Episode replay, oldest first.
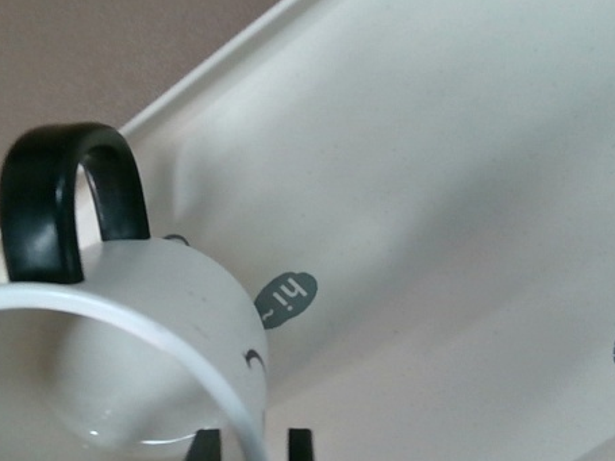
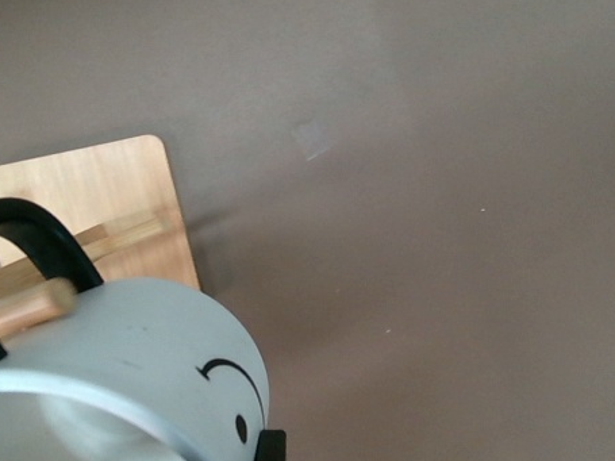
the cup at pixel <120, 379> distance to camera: 0.11 m
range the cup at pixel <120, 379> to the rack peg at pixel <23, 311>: 0.05 m
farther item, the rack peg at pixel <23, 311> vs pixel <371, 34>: pixel <371, 34>
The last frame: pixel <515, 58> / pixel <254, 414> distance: 0.44 m
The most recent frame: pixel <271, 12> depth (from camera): 0.45 m
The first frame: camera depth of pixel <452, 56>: 0.18 m
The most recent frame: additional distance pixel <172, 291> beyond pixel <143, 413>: 0.06 m
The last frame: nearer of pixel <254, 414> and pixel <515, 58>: pixel <254, 414>
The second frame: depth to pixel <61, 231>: 0.15 m
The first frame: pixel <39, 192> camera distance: 0.11 m
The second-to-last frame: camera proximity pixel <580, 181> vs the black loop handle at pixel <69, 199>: the black loop handle at pixel <69, 199>
